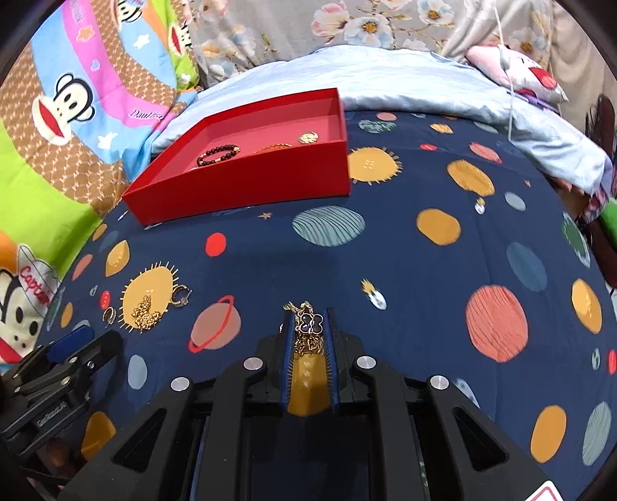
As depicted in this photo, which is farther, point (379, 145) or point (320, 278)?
point (379, 145)

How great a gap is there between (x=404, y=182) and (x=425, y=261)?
0.288ft

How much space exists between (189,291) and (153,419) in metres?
0.122

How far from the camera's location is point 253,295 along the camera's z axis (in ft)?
0.483

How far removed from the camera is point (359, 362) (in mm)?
77

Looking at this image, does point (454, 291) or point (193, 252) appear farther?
point (193, 252)

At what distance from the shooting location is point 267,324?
133mm

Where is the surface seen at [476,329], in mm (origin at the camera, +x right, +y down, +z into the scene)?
(92, 38, 105)

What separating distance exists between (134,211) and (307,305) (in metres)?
0.226

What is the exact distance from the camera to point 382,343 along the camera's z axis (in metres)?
0.114

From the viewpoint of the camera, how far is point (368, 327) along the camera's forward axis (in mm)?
121

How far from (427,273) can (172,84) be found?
0.860 m

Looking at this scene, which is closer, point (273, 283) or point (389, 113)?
point (273, 283)

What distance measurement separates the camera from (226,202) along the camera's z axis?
199 millimetres

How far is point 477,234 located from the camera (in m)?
0.144

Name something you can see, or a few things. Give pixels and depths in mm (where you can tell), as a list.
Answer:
- monkey cartoon blanket (65, 127)
- red box (246, 185): 184 mm

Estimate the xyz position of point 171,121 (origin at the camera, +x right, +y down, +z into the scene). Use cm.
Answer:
(-35.9, -35.8, 46.4)

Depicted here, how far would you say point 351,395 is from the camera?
0.067 metres
